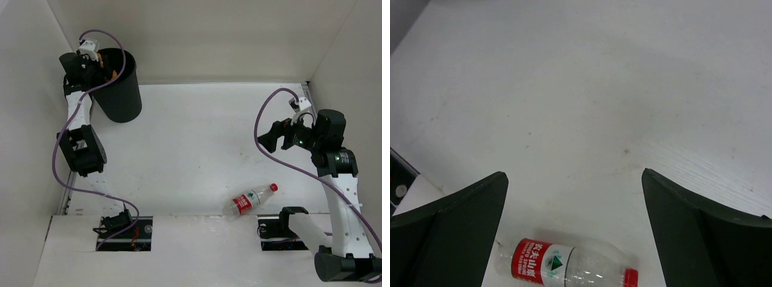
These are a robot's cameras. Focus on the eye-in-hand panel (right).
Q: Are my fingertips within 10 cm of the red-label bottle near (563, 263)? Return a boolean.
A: false
